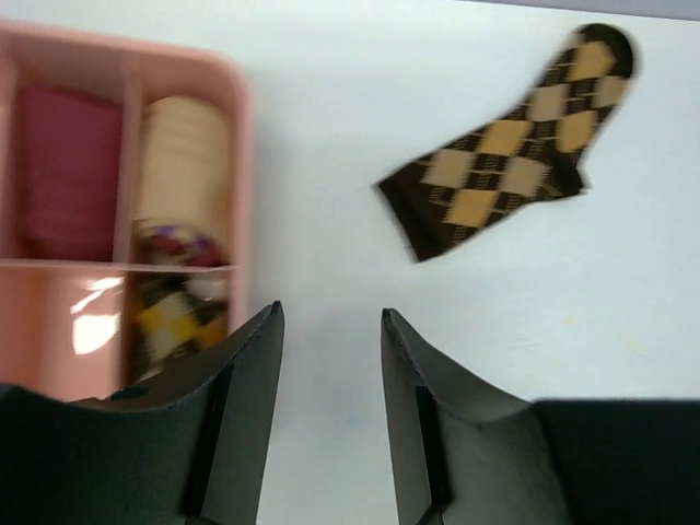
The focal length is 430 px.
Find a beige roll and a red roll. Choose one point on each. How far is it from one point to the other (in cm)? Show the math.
Beige roll: pixel (186, 153), depth ≈ 24.1 cm
Red roll: pixel (66, 153), depth ≈ 22.6 cm
Offset across the image ≈ 5.9 cm
Depth offset = 24.1 − 22.6 = 1.5 cm
Total distance = √(offset across the image² + depth offset²) = √(5.9² + 1.5²) = 6.1 cm
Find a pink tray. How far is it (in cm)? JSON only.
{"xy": [243, 186], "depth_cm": 23.2}
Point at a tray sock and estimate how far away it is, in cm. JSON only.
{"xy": [175, 317], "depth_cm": 22.9}
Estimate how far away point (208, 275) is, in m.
0.235
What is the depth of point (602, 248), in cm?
38.8
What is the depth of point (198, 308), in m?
0.233
